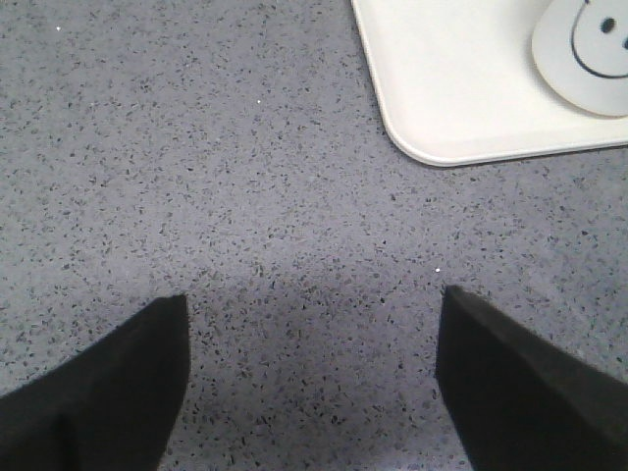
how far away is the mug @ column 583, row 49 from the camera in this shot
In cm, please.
27.4 centimetres.
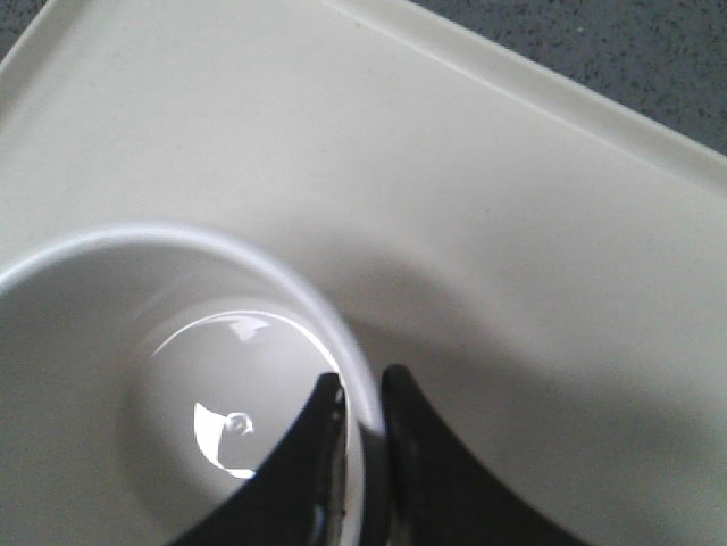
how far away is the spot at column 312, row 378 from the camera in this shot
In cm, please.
17.8 centimetres.
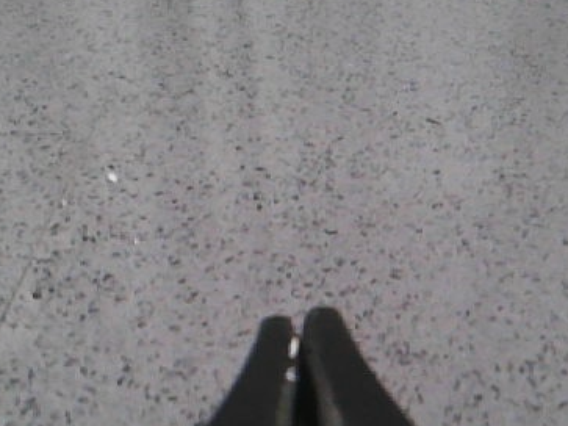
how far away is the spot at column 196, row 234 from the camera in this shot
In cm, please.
22.7 centimetres.
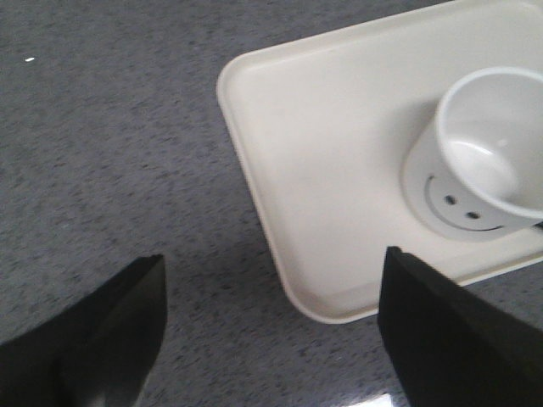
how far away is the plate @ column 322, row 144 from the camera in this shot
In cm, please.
32.1 centimetres.
